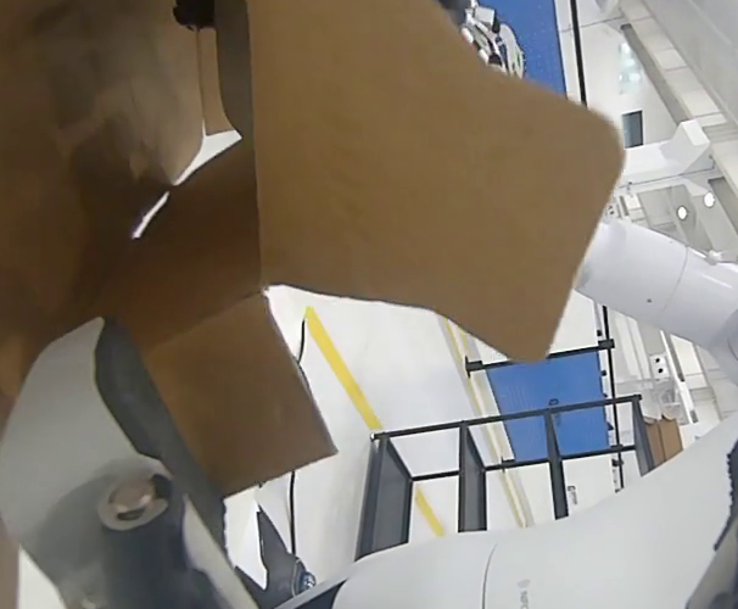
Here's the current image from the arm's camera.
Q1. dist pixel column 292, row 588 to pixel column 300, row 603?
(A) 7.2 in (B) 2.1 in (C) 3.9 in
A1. A

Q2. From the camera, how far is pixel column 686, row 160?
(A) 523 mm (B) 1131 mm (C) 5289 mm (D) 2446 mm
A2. C

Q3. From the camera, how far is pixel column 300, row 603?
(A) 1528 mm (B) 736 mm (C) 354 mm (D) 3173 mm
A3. B

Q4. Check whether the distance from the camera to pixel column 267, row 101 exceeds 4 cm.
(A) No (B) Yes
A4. B

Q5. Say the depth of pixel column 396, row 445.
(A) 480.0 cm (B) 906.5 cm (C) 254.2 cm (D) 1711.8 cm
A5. C

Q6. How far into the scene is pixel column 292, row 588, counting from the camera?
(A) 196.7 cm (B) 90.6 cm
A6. B

